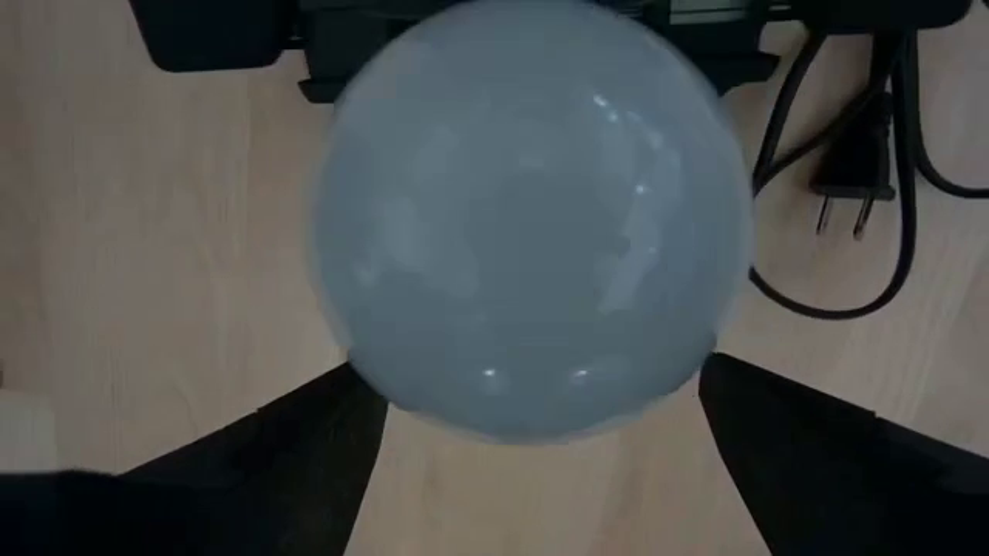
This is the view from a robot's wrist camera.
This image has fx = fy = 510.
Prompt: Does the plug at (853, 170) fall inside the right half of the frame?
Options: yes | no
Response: yes

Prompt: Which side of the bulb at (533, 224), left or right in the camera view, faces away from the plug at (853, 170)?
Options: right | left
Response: left

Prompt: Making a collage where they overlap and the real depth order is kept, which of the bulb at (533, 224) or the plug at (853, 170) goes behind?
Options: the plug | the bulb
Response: the plug

